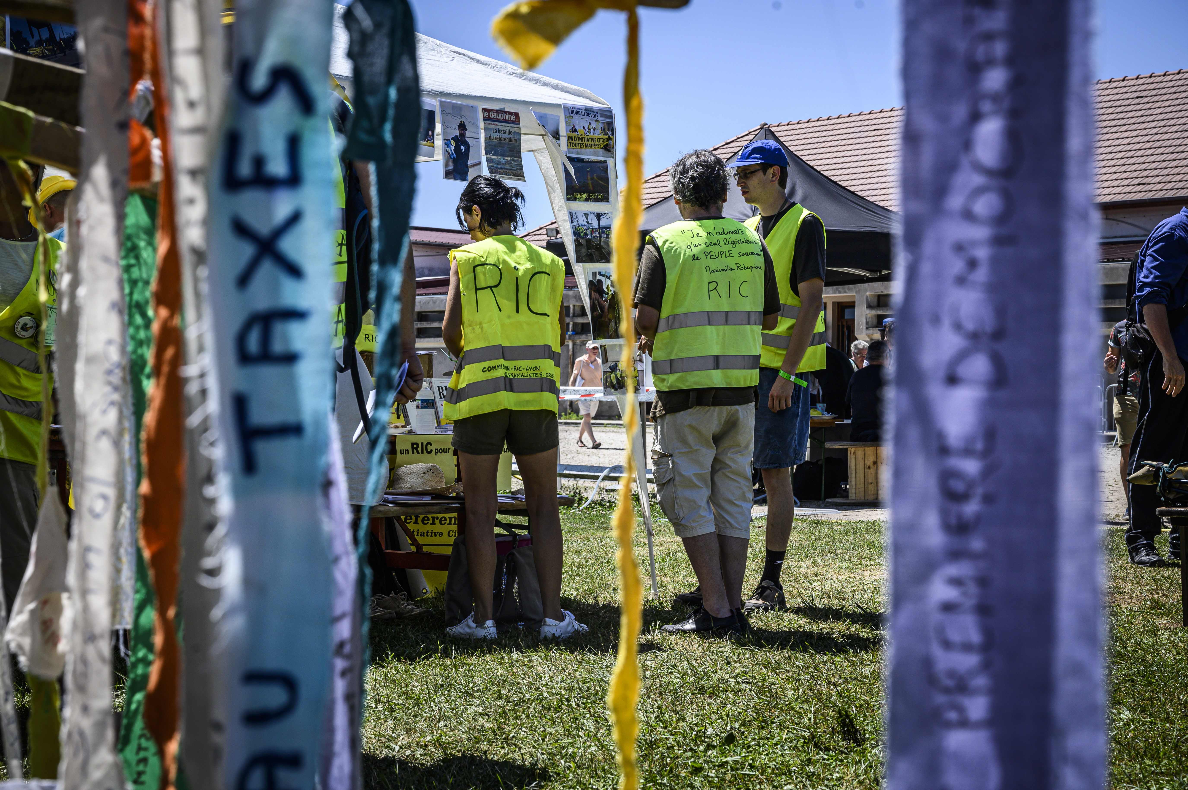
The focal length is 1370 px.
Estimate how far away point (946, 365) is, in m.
2.089
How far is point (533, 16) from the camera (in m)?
2.240
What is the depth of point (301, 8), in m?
2.102
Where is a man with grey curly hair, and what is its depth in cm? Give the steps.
Location: (706, 379)
Endpoints: (699, 151), (713, 632)
Apparent span = √((713 - 699)² + (632 - 151)²) = 481 px
Real span ≈ 172.0 cm
Distance from the camera = focal length · real span / apparent span = 1370 · 172.0 / 481 = 489.9 cm
